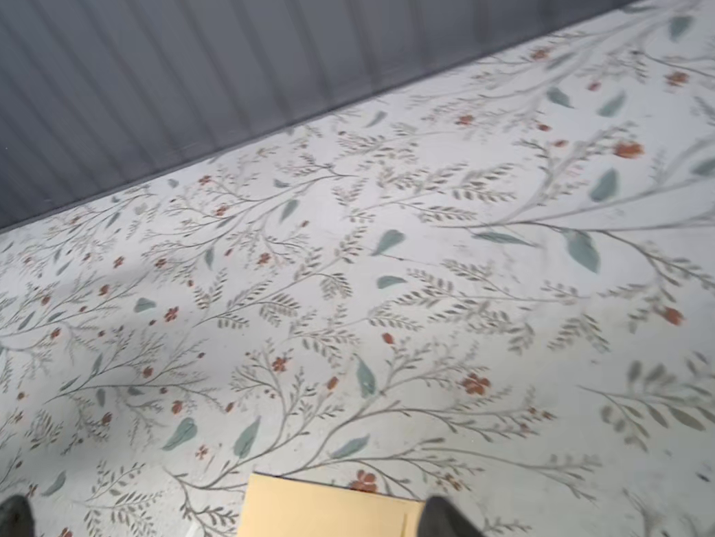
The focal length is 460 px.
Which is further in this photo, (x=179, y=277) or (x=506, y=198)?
(x=179, y=277)

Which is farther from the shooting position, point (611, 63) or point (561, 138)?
point (611, 63)

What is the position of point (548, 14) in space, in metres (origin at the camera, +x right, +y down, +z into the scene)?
(0.179, -0.238, 0.526)

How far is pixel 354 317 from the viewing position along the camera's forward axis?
375mm

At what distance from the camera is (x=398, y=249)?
1.321 feet

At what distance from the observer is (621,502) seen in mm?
269

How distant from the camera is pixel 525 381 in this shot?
31.5cm

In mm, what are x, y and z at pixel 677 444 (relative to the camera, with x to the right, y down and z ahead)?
(147, 79, 280)

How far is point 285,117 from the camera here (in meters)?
0.60

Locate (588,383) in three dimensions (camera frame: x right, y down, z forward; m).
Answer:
(0.121, 0.059, 0.306)

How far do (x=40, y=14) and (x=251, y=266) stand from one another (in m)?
0.40

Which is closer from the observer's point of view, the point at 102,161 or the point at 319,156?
the point at 319,156

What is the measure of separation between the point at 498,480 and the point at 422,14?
422 mm

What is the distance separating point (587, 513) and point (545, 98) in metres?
0.31

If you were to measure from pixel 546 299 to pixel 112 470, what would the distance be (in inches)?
13.54

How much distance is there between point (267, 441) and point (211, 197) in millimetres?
301

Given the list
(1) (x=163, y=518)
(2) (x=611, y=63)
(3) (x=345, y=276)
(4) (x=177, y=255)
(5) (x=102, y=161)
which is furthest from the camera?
(5) (x=102, y=161)

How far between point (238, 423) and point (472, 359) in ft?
0.56

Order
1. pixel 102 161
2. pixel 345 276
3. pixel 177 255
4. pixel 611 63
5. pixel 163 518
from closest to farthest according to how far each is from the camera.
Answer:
1. pixel 163 518
2. pixel 345 276
3. pixel 611 63
4. pixel 177 255
5. pixel 102 161

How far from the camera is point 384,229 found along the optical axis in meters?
0.42

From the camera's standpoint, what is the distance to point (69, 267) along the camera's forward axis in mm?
546

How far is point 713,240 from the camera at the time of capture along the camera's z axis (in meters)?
0.34

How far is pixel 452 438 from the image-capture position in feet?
1.00
